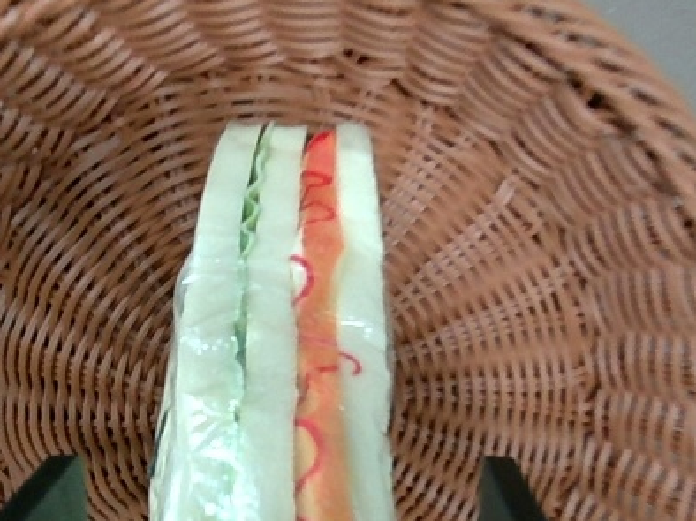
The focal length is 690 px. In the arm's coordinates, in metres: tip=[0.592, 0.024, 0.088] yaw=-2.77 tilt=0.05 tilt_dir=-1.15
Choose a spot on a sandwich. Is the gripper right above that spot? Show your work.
Sandwich: at (281, 400)
Going straight down, the gripper lands at: (287, 468)
Error right in the picture ≈ 0.000 m
Error up in the picture ≈ 0.020 m
Picture right, in the arm's axes = (cos(yaw), sin(yaw)) = (cos(-2.77), sin(-2.77)) = (-0.932, -0.363)
Picture up, in the arm's axes = (-sin(yaw), cos(yaw)) = (0.363, -0.932)
Move = error right × picture right + error up × picture up = 0.000 × (-0.932, -0.363) + 0.020 × (0.363, -0.932) = (0.007, -0.019) m
Goal = tip + move = (0.592, 0.024) + (0.007, -0.019) = (0.599, 0.005) m
Distance to move = √(0.007² + (-0.019)²) = 0.02025 m
Lined up (within 0.02 m)? 0.02025 ≥ 0.02, so no
